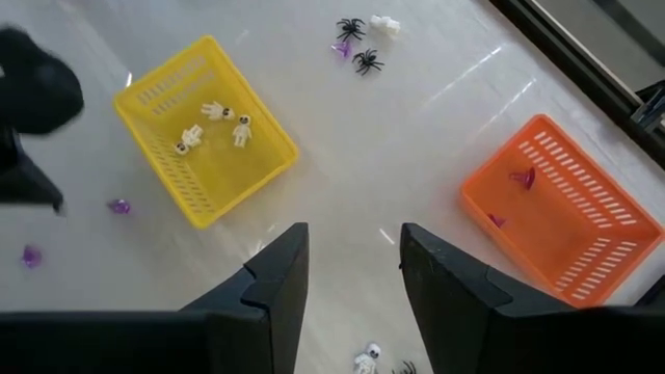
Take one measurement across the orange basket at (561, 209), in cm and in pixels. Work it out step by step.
Real size: about 11.4 cm
Edge pixels: (513, 262), (602, 170)
Size in the image = sqrt((602 - 513)^2 + (262 - 170)^2) = 128 px
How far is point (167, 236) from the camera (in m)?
0.346
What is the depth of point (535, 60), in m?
0.379
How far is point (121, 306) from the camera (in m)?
0.334
